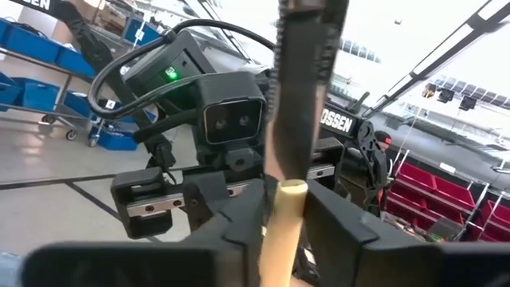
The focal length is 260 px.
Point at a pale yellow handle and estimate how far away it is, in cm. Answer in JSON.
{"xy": [280, 242], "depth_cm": 9.6}
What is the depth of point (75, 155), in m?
2.699
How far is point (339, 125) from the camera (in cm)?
39.0
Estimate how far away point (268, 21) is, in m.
3.994
